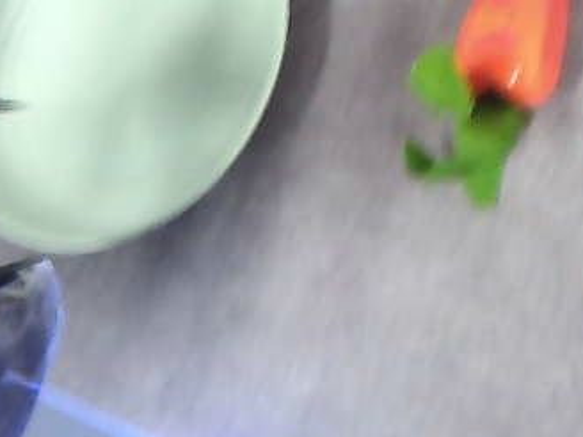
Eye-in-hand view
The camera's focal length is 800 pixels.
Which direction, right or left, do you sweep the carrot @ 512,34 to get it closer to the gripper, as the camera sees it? left
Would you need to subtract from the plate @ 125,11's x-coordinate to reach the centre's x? no
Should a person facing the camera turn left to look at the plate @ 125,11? no
